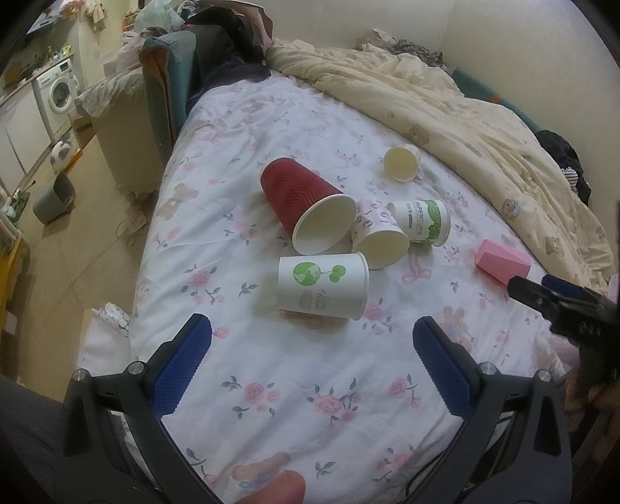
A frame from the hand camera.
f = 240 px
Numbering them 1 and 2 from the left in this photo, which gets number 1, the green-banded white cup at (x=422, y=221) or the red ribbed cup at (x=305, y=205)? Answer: The red ribbed cup.
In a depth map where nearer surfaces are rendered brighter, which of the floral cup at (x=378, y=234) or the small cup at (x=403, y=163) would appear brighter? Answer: The floral cup.
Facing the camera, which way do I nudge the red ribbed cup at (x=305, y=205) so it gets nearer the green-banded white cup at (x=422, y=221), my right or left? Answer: Left.
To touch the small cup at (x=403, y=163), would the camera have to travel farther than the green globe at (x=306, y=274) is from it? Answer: Yes.
